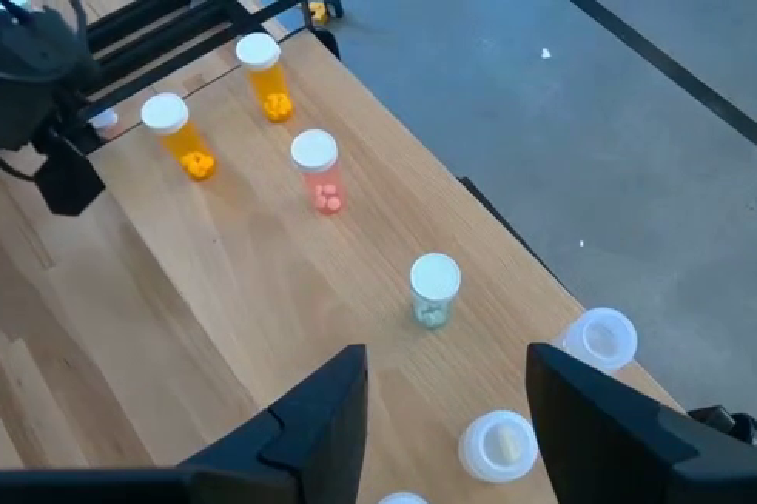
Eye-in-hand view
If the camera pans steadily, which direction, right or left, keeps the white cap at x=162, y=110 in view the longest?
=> Left
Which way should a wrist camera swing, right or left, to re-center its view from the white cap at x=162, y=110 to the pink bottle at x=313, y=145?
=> Right
